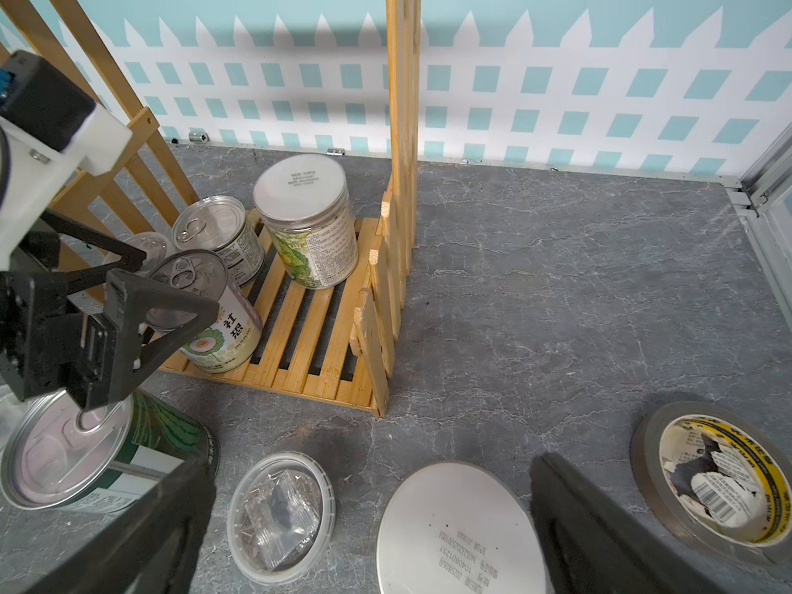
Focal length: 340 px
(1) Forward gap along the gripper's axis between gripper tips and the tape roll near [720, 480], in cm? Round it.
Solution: 10 cm
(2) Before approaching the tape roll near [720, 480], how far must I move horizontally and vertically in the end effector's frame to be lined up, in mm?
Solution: 254 mm right and 137 mm down
